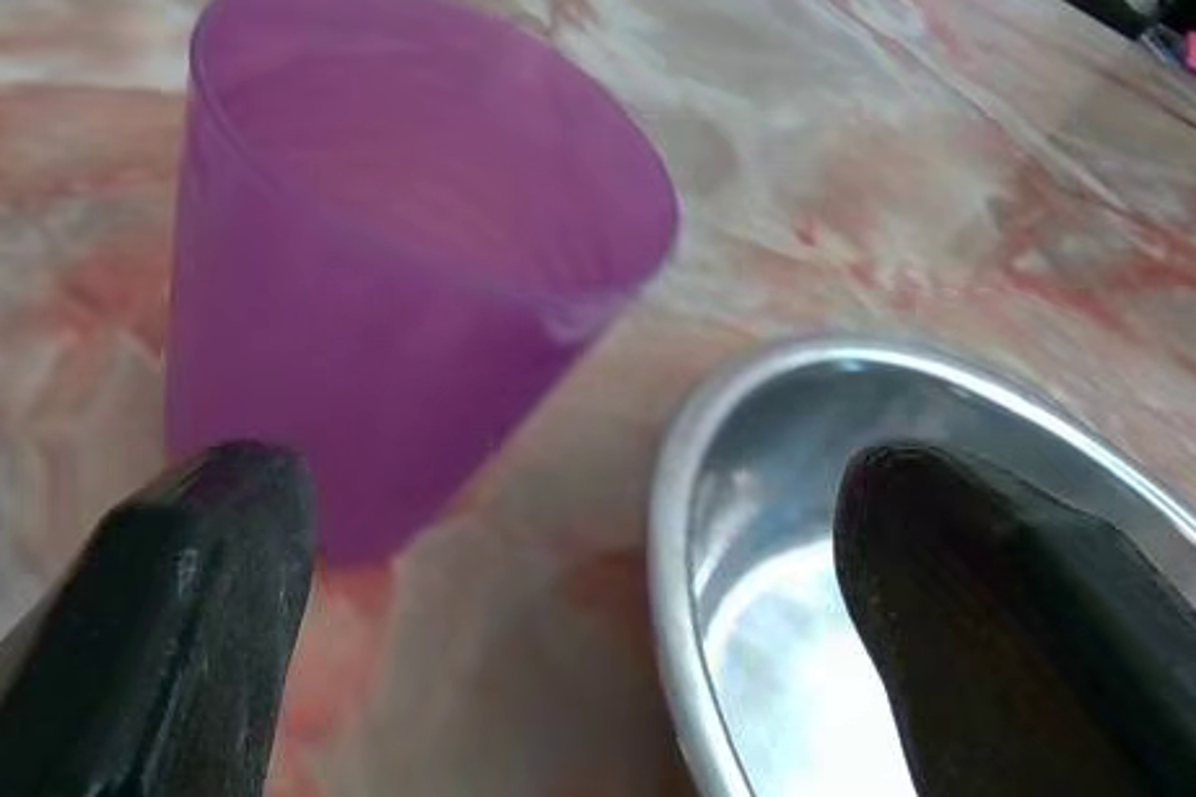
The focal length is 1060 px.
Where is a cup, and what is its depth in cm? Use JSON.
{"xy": [328, 247], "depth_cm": 13.0}
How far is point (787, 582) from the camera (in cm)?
22.4
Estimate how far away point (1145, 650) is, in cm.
6.5
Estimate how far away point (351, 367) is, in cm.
14.5
